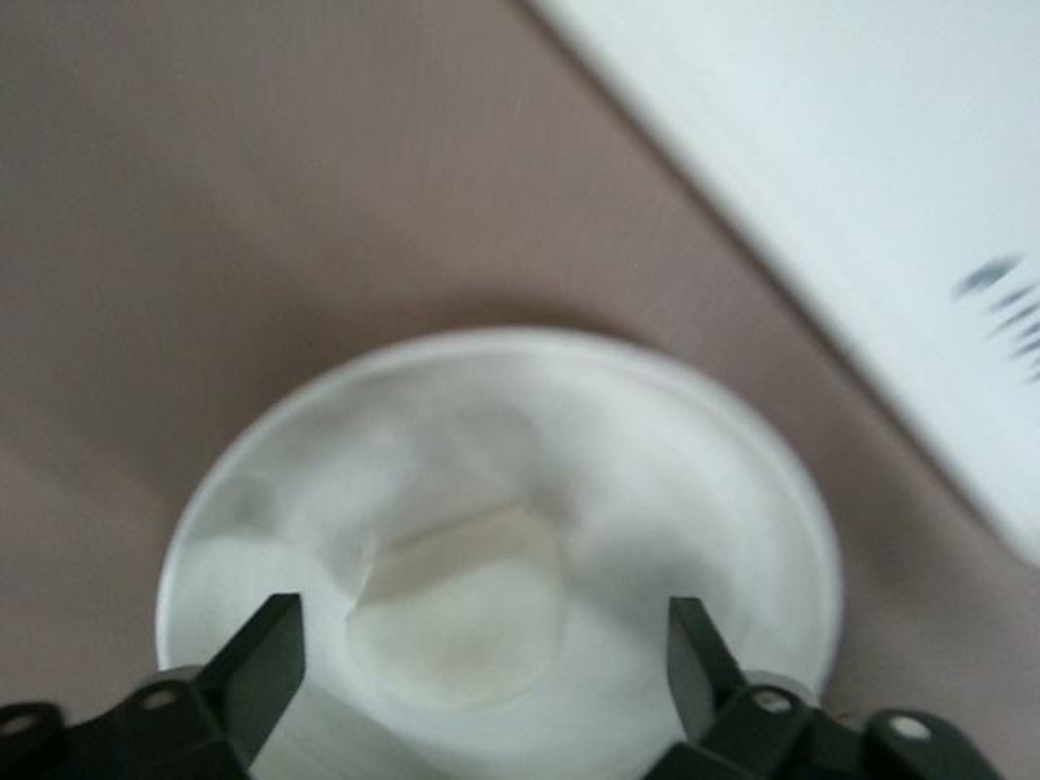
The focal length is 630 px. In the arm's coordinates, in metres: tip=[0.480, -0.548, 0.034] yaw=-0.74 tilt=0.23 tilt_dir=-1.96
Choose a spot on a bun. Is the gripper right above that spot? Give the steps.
Bun: pixel (462, 608)
Spot straight below the gripper: (484, 608)
Offset right in the image ≈ -0.006 m
Offset up in the image ≈ 0.000 m
Image right, in the arm's axes = (cos(yaw), sin(yaw)) = (cos(-0.74), sin(-0.74)) = (0.738, -0.674)
Image up, in the arm's axes = (-sin(yaw), cos(yaw)) = (0.674, 0.738)
Move = offset right × image right + offset up × image up = -0.006 × (0.738, -0.674) + 0.000 × (0.674, 0.738) = (-0.004, 0.004) m
Goal = tip + move = (0.480, -0.548) + (-0.004, 0.004) = (0.476, -0.544) m
Distance to move = √((-0.004)² + 0.004²) = 0.006 m
Lined up (within 0.02 m)? 0.006 < 0.02, so yes
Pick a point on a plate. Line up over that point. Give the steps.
Plate: pixel (652, 473)
Spot straight below the gripper: (484, 608)
Offset right in the image ≈ 0.050 m
Offset up in the image ≈ 0.032 m
Image right, in the arm's axes = (cos(yaw), sin(yaw)) = (cos(-0.74), sin(-0.74)) = (0.738, -0.674)
Image up, in the arm's axes = (-sin(yaw), cos(yaw)) = (0.674, 0.738)
Move = offset right × image right + offset up × image up = 0.050 × (0.738, -0.674) + 0.032 × (0.674, 0.738) = (0.058, -0.010) m
Goal = tip + move = (0.480, -0.548) + (0.058, -0.010) = (0.538, -0.558) m
Distance to move = √(0.058² + (-0.010)²) = 0.059 m
Lined up already (within 0.02 m)? 0.059 ≥ 0.02, so no
